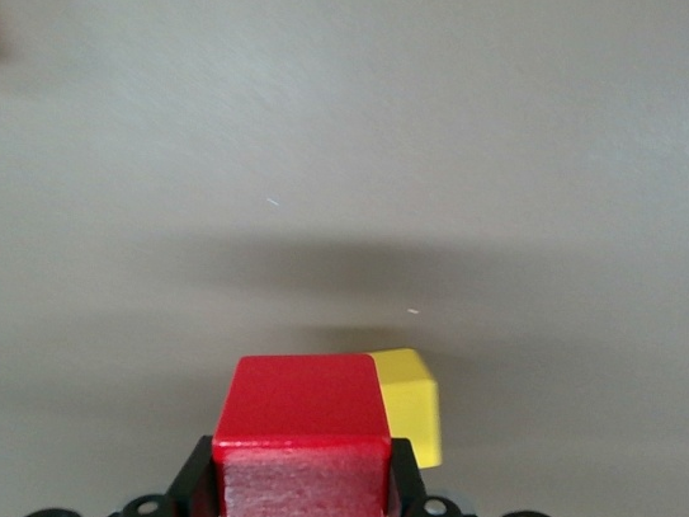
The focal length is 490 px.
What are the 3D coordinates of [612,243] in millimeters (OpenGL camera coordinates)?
(155, 9, -287)

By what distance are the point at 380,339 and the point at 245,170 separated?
12.1 cm

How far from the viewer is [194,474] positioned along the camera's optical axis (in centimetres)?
13.0

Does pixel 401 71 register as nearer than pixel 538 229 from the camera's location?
Yes

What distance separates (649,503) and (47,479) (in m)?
0.38

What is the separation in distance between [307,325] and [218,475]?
0.15 m

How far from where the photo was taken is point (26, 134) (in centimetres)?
25.0

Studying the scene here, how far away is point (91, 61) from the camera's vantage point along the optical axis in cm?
24.7

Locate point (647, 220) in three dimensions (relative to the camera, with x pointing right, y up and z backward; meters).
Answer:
(0.175, 0.022, -0.286)

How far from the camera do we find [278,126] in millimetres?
261

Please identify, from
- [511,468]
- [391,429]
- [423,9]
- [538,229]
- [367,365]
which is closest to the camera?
[367,365]

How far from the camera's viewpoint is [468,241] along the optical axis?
281 mm

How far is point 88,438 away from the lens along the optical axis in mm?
281

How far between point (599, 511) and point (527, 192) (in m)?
0.22

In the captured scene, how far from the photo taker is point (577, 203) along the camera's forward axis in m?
0.28

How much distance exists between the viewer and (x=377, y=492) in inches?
5.45

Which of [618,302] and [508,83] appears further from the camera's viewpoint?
[618,302]

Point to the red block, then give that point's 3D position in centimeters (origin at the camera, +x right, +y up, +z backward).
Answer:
[302, 457], at (-1.2, -5.5, -13.4)
